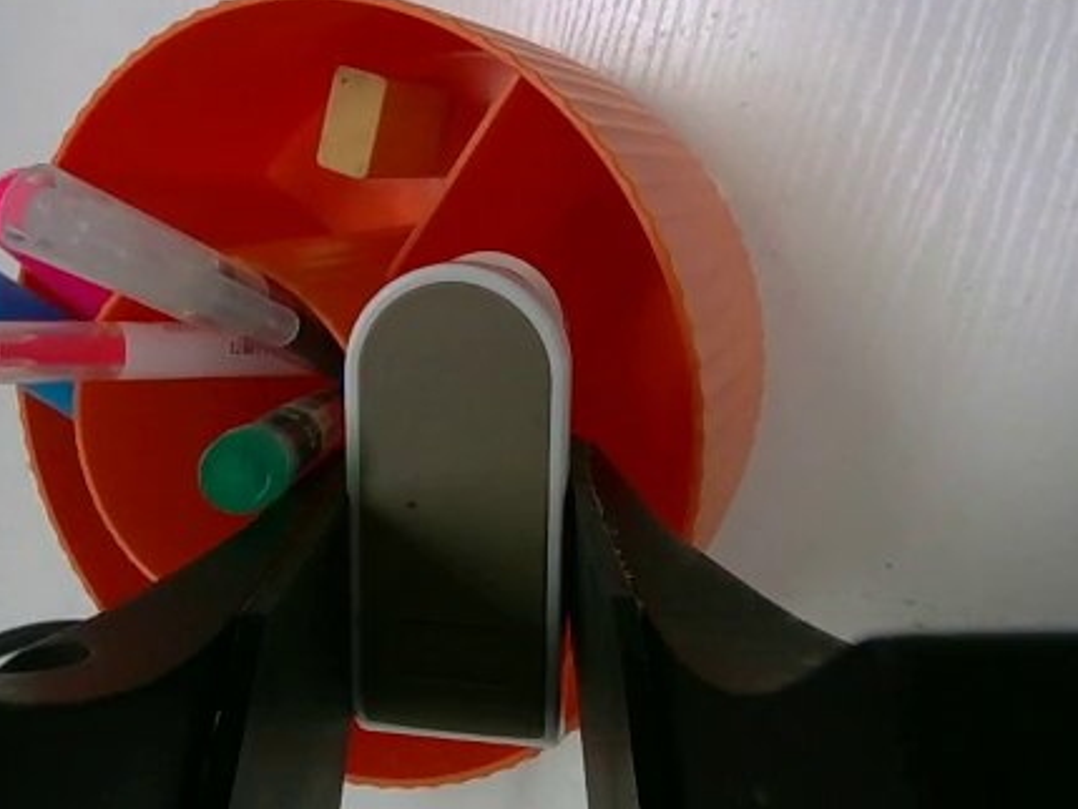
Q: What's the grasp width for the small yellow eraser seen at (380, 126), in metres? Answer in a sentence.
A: To grasp the small yellow eraser seen at (380, 126), the gripper must open about 0.019 metres.
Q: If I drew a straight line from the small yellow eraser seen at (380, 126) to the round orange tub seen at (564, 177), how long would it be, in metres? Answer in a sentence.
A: A straight line from the small yellow eraser seen at (380, 126) to the round orange tub seen at (564, 177) would be 0.038 metres long.
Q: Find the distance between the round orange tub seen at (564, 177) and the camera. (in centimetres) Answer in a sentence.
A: Relative to the camera, the round orange tub seen at (564, 177) sits at a depth of 20.3 centimetres.
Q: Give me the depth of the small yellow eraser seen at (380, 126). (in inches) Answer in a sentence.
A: From where the picture was taken, the small yellow eraser seen at (380, 126) is about 7.9 inches away.
